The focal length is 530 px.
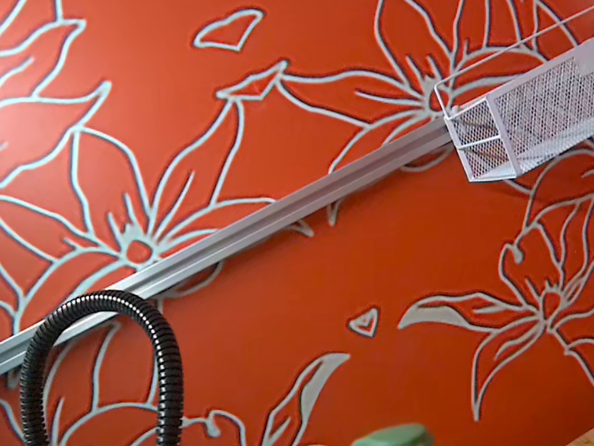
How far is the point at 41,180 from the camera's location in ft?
2.18

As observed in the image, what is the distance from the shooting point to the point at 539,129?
0.53 meters

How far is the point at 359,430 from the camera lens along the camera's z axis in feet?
2.21

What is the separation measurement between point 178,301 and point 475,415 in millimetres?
412

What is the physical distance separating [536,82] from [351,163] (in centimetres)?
24.4

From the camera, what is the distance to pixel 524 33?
2.230ft

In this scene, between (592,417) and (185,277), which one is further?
(592,417)

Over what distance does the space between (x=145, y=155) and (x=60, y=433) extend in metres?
0.32

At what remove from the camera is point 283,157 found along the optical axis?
2.202 feet

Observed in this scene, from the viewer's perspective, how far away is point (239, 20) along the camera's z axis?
0.67 m

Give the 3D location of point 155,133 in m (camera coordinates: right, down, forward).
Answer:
(-0.157, -0.095, 0.667)

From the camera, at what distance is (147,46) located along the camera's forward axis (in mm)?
667

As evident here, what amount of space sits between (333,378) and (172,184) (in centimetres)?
29.7

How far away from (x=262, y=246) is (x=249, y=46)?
8.79 inches

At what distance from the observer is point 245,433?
2.193ft

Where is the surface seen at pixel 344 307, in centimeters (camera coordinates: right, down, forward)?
(6.3, 10.2, 67.2)

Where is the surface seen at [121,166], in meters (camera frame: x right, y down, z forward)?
(-0.195, -0.058, 0.666)

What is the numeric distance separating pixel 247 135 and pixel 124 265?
0.669 feet

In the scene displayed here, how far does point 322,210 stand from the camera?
0.67 meters
